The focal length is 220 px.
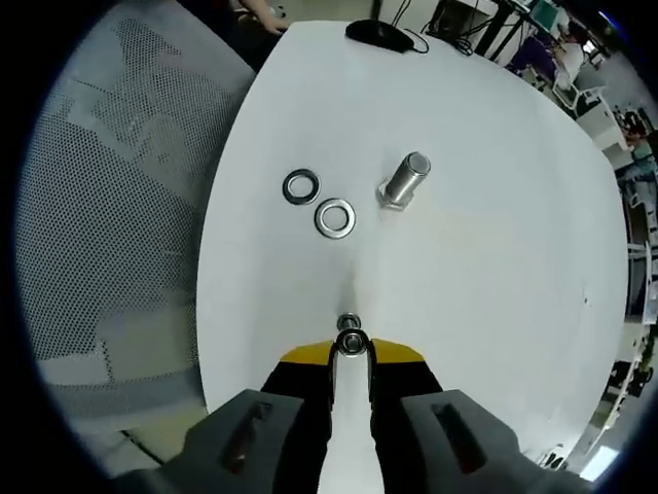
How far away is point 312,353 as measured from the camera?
93 millimetres

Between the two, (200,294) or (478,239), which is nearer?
(200,294)

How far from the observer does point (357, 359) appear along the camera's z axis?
0.589ft

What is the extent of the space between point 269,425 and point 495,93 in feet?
1.538

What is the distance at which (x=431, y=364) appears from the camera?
7.13 inches

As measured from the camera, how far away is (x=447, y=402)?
50 millimetres

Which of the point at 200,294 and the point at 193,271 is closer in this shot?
the point at 200,294

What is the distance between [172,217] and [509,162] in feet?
1.371

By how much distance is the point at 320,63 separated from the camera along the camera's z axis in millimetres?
222

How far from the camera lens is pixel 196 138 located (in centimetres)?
18.4

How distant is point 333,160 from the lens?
7.93 inches

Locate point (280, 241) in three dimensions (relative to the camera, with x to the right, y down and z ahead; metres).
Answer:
(-0.057, -0.004, 0.189)

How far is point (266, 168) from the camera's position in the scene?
198mm

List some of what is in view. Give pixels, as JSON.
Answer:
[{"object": "small ring", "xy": [351, 344]}]

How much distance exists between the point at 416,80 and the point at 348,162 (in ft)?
0.585

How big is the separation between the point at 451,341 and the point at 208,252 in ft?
0.849

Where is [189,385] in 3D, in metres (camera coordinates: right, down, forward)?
(-0.174, 0.157, 0.160)
